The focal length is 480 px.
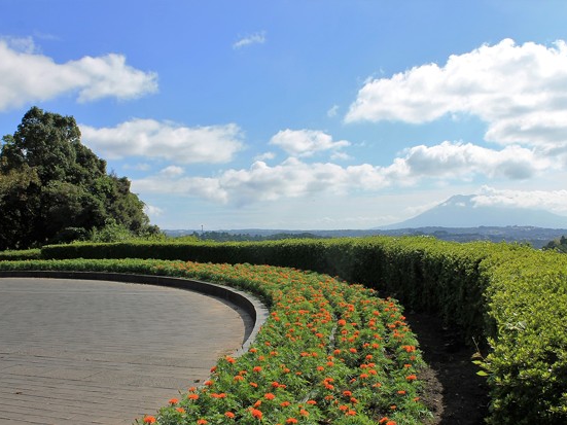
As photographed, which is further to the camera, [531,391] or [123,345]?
[123,345]

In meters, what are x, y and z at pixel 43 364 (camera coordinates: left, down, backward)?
(2.93, 1.86, -5.95)

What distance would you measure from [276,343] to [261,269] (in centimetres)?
799

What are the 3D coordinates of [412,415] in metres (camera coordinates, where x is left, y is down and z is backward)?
(-1.05, 1.66, -3.89)

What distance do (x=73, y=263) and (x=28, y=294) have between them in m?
5.34

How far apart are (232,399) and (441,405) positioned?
2165 mm

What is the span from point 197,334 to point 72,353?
1.75 meters

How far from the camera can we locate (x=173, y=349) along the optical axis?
6.53 meters

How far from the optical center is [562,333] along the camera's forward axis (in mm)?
2849

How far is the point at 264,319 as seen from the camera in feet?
24.5

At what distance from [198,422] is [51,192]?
36.0 m

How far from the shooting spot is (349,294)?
29.7ft

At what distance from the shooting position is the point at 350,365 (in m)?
5.15

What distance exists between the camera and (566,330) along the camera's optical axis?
2.94m

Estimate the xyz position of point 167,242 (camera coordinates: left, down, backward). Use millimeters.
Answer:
(5174, 1334, -21547)

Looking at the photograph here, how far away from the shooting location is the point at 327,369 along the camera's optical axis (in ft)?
14.2

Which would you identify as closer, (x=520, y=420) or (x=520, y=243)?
(x=520, y=420)

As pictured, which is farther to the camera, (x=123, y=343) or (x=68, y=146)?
(x=68, y=146)

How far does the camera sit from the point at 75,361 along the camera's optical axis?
19.8ft

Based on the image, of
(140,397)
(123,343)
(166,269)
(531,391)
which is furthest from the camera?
(166,269)

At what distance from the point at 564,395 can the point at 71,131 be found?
44.7 m

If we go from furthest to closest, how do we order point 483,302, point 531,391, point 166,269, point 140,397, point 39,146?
point 39,146 → point 166,269 → point 483,302 → point 140,397 → point 531,391

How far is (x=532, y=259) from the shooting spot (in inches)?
232
